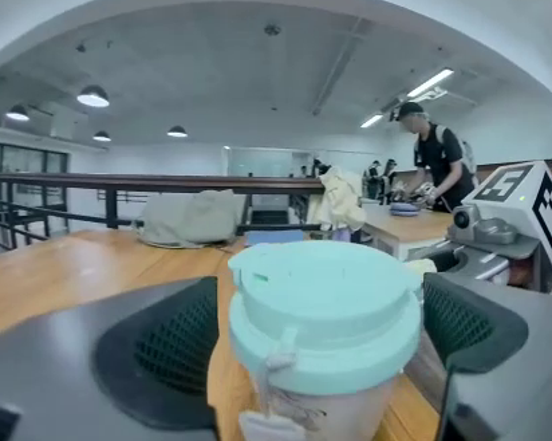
- How far is point column 164, row 50 from me, looking through this camera? Answer in meters.
- 2.93 meters
- Quick one: depth of point column 469, row 130? Answer in meters.
- 2.78 meters
- Please tell me the depth of point column 511, row 117 as seen from the camera. Answer in meters.
- 1.70 meters
- Looking at this photo, what's the depth of point column 229, row 86? Answer in meters.
- 4.28 meters
- As seen in the photo, which lies farther from the camera: point column 512, row 129 or point column 334, row 157?
- Point column 334, row 157
